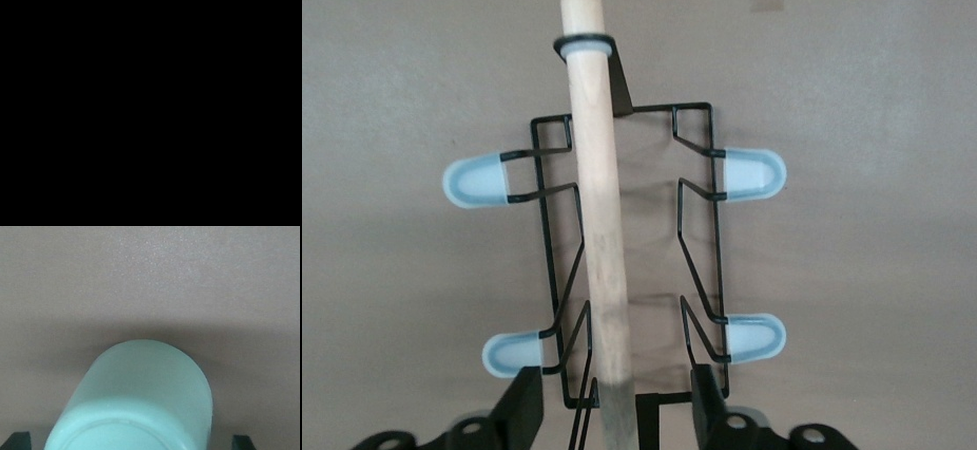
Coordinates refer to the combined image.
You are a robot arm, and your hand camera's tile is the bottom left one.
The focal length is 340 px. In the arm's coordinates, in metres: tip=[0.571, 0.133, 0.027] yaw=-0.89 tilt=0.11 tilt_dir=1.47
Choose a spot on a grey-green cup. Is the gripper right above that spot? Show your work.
Grey-green cup: at (134, 411)
Going straight down, the gripper lands at: (134, 443)
Error right in the image ≈ 0.008 m
Error up in the image ≈ 0.032 m
Image right, in the arm's axes = (cos(yaw), sin(yaw)) = (cos(-0.89), sin(-0.89)) = (0.629, -0.777)
Image up, in the arm's axes = (-sin(yaw), cos(yaw)) = (0.777, 0.629)
Move = error right × image right + error up × image up = 0.008 × (0.629, -0.777) + 0.032 × (0.777, 0.629) = (0.030, 0.014) m
New position = tip + move = (0.571, 0.133) + (0.030, 0.014) = (0.601, 0.147) m
Distance to move = √(0.030² + 0.014²) = 0.033 m
Lined up (within 0.02 m)? 0.033 ≥ 0.02, so no
